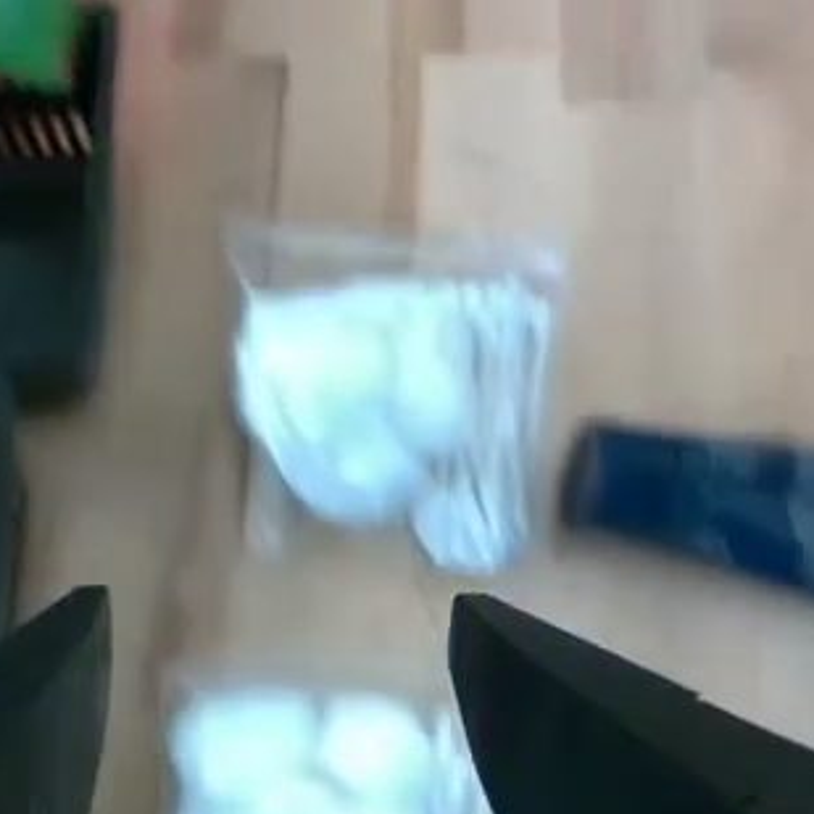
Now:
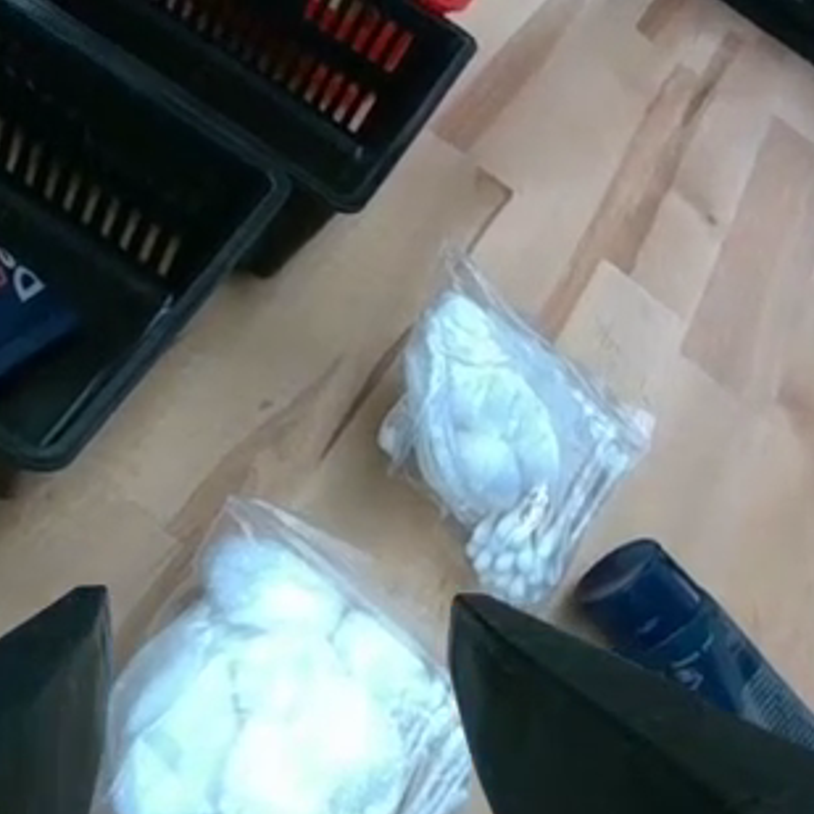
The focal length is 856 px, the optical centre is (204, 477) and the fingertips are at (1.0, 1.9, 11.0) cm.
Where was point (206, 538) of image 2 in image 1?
[162, 730]
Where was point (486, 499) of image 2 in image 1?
[396, 504]
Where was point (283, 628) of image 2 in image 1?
[266, 786]
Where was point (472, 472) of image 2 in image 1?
[367, 492]
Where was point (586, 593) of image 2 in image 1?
[569, 506]
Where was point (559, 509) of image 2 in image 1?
[488, 438]
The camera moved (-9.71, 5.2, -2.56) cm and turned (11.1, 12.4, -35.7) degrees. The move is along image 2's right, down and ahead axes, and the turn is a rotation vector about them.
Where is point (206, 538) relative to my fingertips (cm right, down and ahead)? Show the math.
Match in image 1: (162, 730)
Lens distortion: small
With the camera's turn undone = (162, 730) rotated by (-11.1, -12.4, 35.7) degrees = (-244, 788)
Shift in x = -244 - 206 = -450 px
Pixels from centre = -244 - 204 = -448 px
Depth = (focal length * move right - pixels from centre * move ahead) / shift = (856 * (-9.71) - (-448) * (-2.56)) / (-450) = (-8311.76 - 1146.88) / (-450) = -9458.64 / (-450) = 21.0 cm
Right of the camera = (x - centre x) * depth / focal length = (206 - 204) * 21.0 / 856 = 0.0 cm
Down from the camera = (y - centre y) * depth / focal length = (538 - 477) * 21.0 / 856 = 1.5 cm
Offset = (right, down, depth) - fingertips = (0.0, 1.5, 21.0) - (1.0, 1.9, 11.0) = (-1.0, -0.4, 10.0) cm
If I closed now, would that point be between the fingertips? no
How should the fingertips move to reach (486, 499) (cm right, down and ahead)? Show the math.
Match in image 1: (396, 504)
Lens distortion: small
With the camera's turn undone = (396, 504) rotated by (-11.1, -12.4, 35.7) degrees = (119, 714)
Shift in x = 119 - 486 = -367 px
Pixels from centre = 119 - 204 = -85 px
Depth = (focal length * move right - pixels from centre * move ahead) / shift = (856 * (-9.71) - (-85) * (-2.56)) / (-367) = (-8311.76 - 217.6) / (-367) = -8529.36 / (-367) = 23.2 cm
Right of the camera = (x - centre x) * depth / focal length = (486 - 204) * 23.2 / 856 = 7.6 cm
Down from the camera = (y - centre y) * depth / focal length = (499 - 477) * 23.2 / 856 = 0.6 cm
Offset = (right, down, depth) - fingertips = (7.6, 0.6, 23.2) - (1.0, 1.9, 11.0) = (6.6, -1.3, 12.2) cm
If I closed now, would that point be between the fingertips? no
